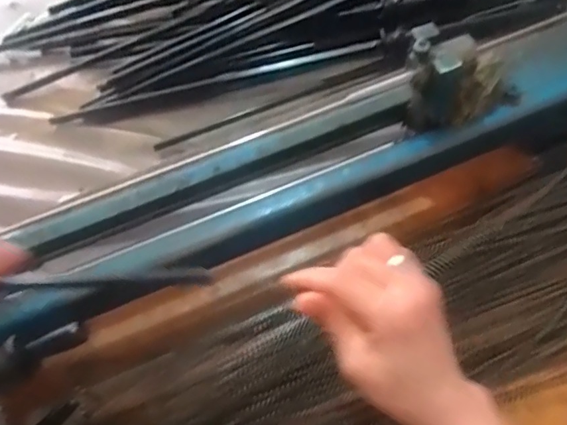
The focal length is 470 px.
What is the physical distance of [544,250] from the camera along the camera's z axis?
16.55 inches

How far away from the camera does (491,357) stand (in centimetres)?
37.0

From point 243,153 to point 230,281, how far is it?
0.122 metres

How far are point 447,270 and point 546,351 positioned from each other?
0.372ft

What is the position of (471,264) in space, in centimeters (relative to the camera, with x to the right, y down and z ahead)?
(18.1, 5.0, 42.9)

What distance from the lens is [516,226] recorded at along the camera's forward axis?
44.4cm

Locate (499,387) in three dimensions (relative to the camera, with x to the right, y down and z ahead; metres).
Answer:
(0.181, 0.147, 0.359)

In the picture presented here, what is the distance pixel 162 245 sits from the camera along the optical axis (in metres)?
0.444

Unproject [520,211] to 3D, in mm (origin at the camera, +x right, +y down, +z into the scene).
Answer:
(240, -1, 450)

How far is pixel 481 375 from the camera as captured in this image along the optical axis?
0.364 metres

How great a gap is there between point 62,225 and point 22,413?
0.170m

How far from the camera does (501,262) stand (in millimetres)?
425

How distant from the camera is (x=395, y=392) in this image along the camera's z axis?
0.262 meters

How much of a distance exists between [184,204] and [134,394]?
0.171 meters

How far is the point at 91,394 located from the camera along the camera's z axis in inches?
16.94

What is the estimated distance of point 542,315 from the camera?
377 millimetres
